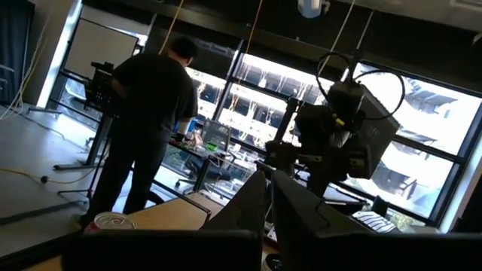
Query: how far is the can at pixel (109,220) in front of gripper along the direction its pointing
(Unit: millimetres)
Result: Approximately 175mm
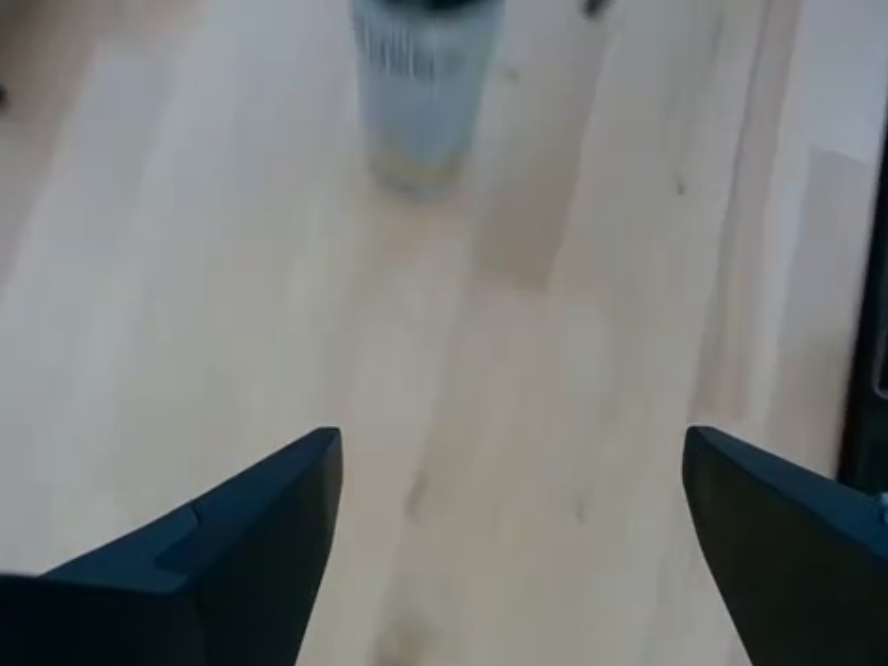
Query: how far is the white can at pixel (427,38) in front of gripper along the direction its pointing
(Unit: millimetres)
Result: Approximately 149mm
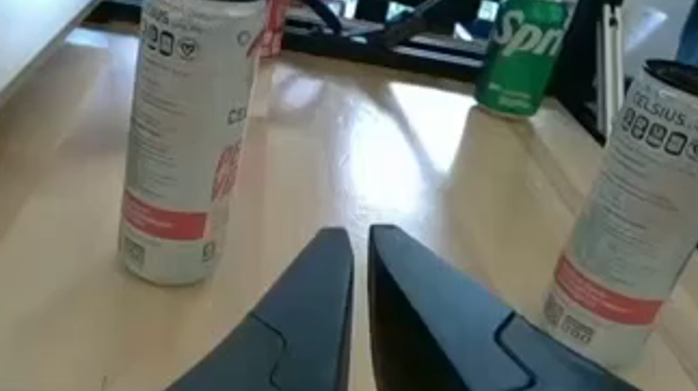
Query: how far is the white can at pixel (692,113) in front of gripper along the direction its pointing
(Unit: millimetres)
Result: Approximately 200mm
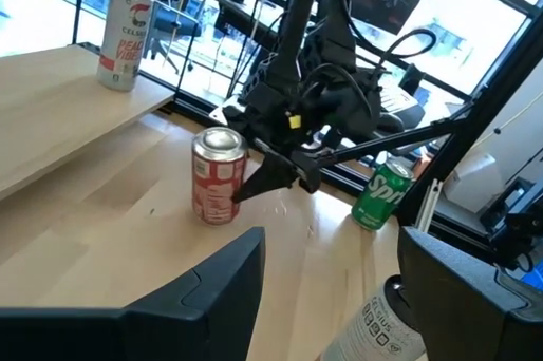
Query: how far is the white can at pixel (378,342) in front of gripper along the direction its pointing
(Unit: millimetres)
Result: Approximately 102mm
